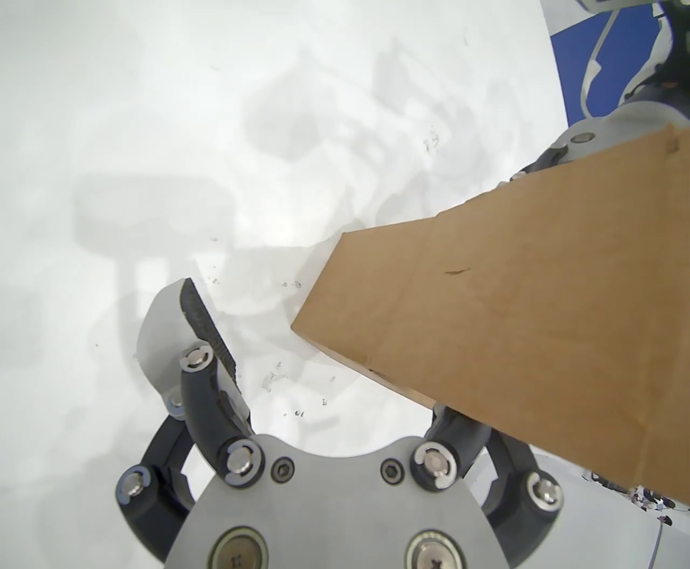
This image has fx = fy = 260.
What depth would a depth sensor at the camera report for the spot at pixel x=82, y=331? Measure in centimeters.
11.5 centimetres

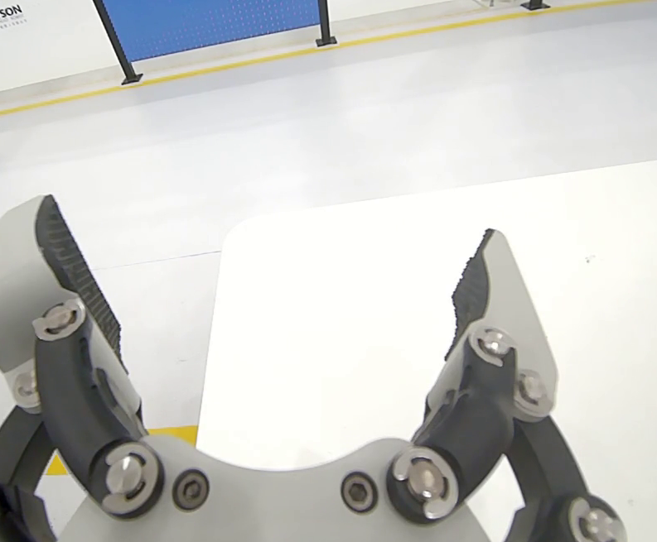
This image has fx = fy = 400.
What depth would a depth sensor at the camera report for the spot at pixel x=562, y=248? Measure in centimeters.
43.9 centimetres

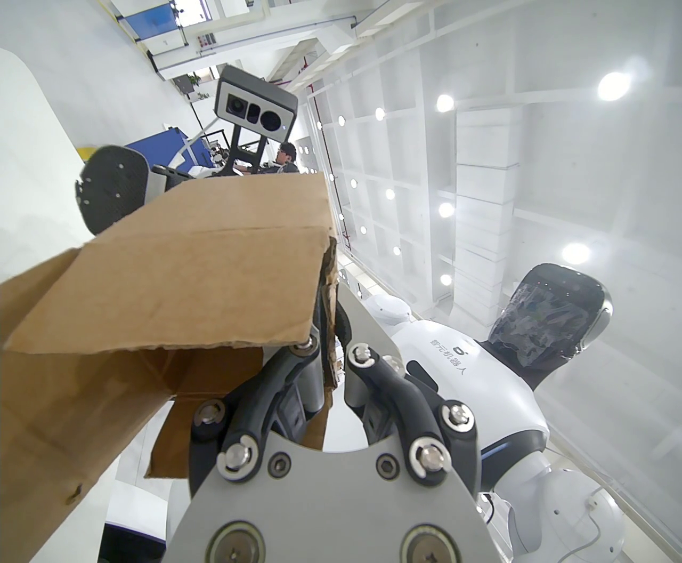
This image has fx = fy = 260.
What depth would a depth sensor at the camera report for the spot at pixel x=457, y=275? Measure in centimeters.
524.2 centimetres

